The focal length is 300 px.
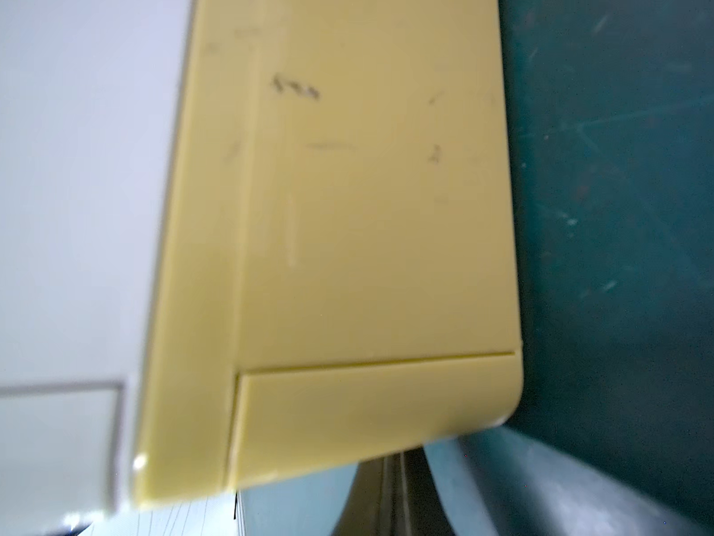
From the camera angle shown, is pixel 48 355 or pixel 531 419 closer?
pixel 48 355

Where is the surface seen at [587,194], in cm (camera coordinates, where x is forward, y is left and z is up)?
(6.2, -5.1, 1.5)

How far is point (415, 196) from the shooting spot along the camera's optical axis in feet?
0.203

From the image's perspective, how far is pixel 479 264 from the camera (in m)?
0.066

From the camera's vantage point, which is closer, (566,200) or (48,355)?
(48,355)

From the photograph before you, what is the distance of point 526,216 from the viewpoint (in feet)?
0.247

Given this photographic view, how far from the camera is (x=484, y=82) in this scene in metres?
0.073

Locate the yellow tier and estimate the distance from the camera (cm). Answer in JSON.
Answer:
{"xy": [365, 208], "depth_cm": 5.8}

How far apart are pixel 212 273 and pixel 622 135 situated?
82mm

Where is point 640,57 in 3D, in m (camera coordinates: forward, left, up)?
(0.055, -0.057, 0.040)

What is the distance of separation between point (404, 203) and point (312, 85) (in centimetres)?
2.7

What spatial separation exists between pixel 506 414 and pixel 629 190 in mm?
52

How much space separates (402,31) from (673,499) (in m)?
0.098

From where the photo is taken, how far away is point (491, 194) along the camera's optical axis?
6.9cm

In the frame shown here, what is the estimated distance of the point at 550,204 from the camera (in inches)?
2.75

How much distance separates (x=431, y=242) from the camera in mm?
62

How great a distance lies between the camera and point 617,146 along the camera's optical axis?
5.8cm
